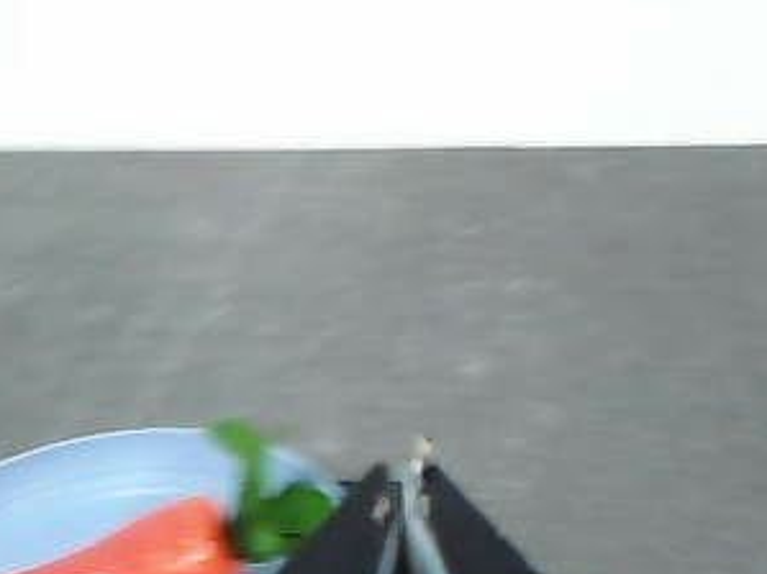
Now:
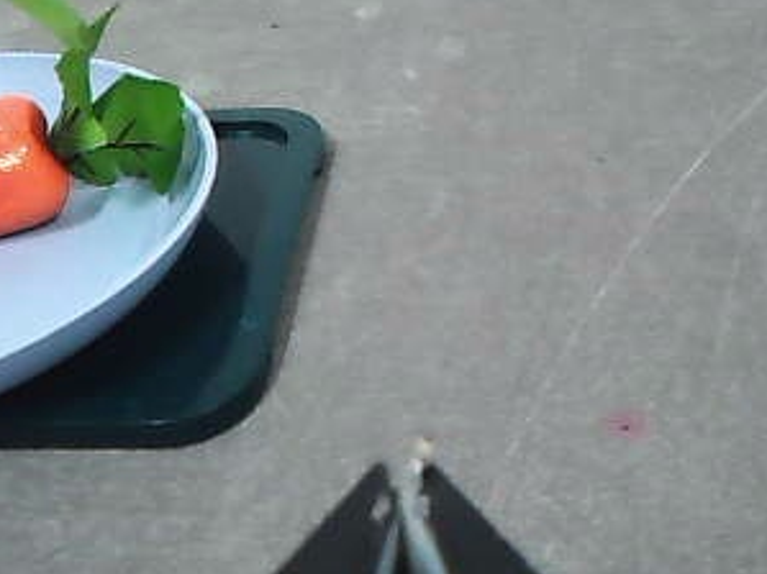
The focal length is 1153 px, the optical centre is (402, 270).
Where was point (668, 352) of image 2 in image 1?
out of view
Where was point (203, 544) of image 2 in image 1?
out of view
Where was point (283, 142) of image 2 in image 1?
hidden
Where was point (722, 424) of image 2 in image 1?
out of view
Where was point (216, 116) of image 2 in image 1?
hidden
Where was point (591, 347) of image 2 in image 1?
out of view
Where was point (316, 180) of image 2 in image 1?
hidden
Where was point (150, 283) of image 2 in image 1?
out of view
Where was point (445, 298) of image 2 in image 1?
out of view
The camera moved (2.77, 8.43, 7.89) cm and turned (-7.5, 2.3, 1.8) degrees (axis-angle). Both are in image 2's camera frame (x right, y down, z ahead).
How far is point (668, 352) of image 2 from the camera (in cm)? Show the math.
Match in image 1: out of view, so can't triangulate
Depth ≈ 30.8 cm
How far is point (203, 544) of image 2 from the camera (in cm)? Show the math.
Match in image 1: out of view, so can't triangulate
Depth ≈ 26.9 cm
